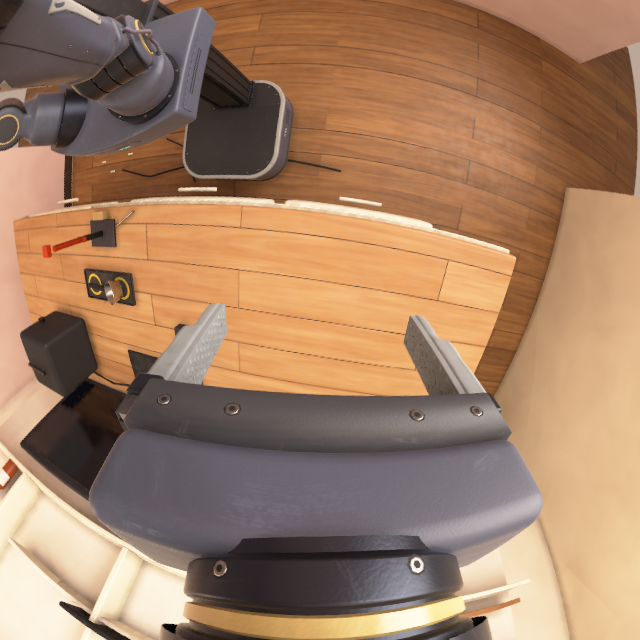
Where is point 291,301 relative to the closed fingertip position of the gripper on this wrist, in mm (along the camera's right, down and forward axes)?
(-79, -55, 611)

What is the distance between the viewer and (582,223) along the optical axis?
0.947 metres

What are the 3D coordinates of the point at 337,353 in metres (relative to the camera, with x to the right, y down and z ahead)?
(0.053, 0.102, 0.832)

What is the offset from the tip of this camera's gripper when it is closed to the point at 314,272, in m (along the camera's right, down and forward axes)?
(-0.013, -0.129, 0.567)

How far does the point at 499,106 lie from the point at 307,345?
1581 mm

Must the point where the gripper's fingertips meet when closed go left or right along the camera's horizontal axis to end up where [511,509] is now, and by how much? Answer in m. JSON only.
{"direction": "right", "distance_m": 0.045}

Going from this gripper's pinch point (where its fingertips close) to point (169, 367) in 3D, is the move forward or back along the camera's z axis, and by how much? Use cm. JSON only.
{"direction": "back", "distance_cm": 6.6}

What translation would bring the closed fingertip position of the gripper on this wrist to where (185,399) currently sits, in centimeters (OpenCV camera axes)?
(-3.6, 2.0, -9.5)

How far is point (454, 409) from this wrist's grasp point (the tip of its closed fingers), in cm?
10.3

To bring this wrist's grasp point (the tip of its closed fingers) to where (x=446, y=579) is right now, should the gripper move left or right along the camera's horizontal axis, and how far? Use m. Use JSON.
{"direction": "right", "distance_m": 0.023}

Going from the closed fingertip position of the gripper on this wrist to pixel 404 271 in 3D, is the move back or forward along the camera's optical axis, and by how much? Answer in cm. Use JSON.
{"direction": "forward", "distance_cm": 53.9}

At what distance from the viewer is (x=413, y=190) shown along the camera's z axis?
122.8 centimetres

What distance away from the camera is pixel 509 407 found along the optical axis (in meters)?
1.486

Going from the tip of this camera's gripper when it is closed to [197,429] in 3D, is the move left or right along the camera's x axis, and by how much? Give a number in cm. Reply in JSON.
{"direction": "left", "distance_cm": 2.9}

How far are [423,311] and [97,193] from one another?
2141 mm

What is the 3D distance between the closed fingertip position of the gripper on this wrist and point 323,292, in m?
0.594

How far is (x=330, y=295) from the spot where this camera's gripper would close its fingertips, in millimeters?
596

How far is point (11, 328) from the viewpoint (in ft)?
3.329

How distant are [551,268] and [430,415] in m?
1.836

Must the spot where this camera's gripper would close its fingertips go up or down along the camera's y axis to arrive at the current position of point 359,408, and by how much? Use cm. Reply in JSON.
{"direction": "down", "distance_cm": 2.2}
